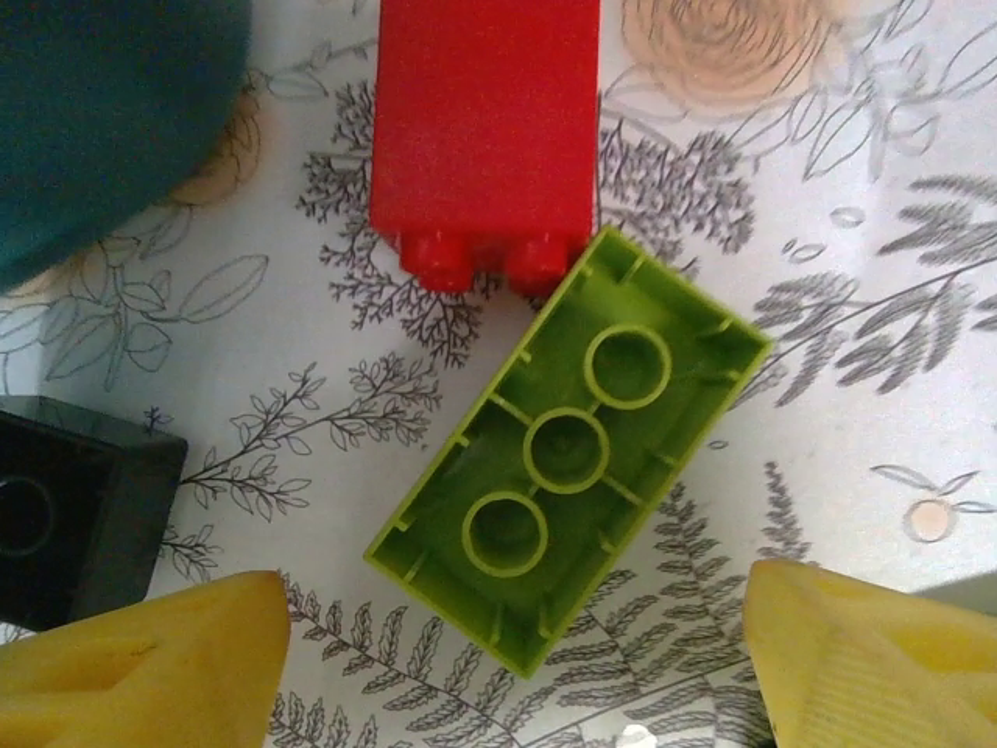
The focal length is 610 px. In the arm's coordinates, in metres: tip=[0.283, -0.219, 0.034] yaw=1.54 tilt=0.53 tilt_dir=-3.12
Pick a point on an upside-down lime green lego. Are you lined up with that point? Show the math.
Upside-down lime green lego: pixel (569, 452)
Spot straight below the gripper: (516, 585)
Offset right in the image ≈ 0.009 m
Offset up in the image ≈ 0.021 m
Image right, in the arm's axes = (cos(yaw), sin(yaw)) = (cos(1.54), sin(1.54)) = (0.031, 1.000)
Image up, in the arm's axes = (-sin(yaw), cos(yaw)) = (-1.000, 0.031)
Move = offset right · image right + offset up · image up = 0.009 · (0.031, 1.000) + 0.021 · (-1.000, 0.031) = (-0.021, 0.010) m
New position = tip + move = (0.283, -0.219) + (-0.021, 0.010) = (0.262, -0.209) m
Distance to move = √((-0.021)² + 0.010²) = 0.023 m
Lined up (within 0.02 m)? 0.023 ≥ 0.02, so no
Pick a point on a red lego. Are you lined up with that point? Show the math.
Red lego: pixel (486, 131)
Spot straight below the gripper: (516, 585)
Offset right in the image ≈ -0.002 m
Offset up in the image ≈ 0.067 m
Image right, in the arm's axes = (cos(yaw), sin(yaw)) = (cos(1.54), sin(1.54)) = (0.031, 1.000)
Image up, in the arm's axes = (-sin(yaw), cos(yaw)) = (-1.000, 0.031)
Move = offset right · image right + offset up · image up = -0.002 · (0.031, 1.000) + 0.067 · (-1.000, 0.031) = (-0.067, 0.000) m
New position = tip + move = (0.283, -0.219) + (-0.067, 0.000) = (0.216, -0.219) m
Distance to move = √((-0.067)² + 0.000²) = 0.067 m
Lined up (within 0.02 m)? 0.067 ≥ 0.02, so no
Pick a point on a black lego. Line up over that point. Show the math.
Black lego: pixel (70, 505)
Spot straight below the gripper: (516, 585)
Offset right in the image ≈ -0.069 m
Offset up in the image ≈ 0.014 m
Image right, in the arm's axes = (cos(yaw), sin(yaw)) = (cos(1.54), sin(1.54)) = (0.031, 1.000)
Image up, in the arm's axes = (-sin(yaw), cos(yaw)) = (-1.000, 0.031)
Move = offset right · image right + offset up · image up = -0.069 · (0.031, 1.000) + 0.014 · (-1.000, 0.031) = (-0.016, -0.069) m
New position = tip + move = (0.283, -0.219) + (-0.016, -0.069) = (0.267, -0.288) m
Distance to move = √((-0.016)² + (-0.069)²) = 0.071 m
Already lined up (within 0.02 m)? 0.071 ≥ 0.02, so no
